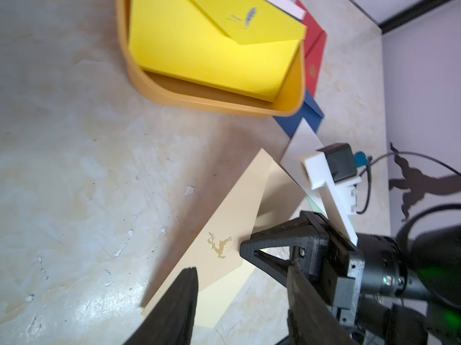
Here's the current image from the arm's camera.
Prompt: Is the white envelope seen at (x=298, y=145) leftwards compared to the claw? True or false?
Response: False.

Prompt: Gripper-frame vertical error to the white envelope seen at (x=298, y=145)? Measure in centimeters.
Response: down by 5.0

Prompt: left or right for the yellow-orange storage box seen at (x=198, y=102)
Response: left

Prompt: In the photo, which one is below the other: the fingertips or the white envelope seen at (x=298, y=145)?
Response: The fingertips.

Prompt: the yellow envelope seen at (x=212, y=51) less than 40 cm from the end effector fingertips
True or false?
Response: True.

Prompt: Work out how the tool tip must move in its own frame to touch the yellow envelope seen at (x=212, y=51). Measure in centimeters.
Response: left by 3.0, up by 9.9, forward by 21.1

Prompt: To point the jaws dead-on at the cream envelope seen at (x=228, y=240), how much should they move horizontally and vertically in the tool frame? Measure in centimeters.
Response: left by 1.0, down by 7.7

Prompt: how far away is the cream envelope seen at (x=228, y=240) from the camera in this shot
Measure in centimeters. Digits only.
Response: 21.9

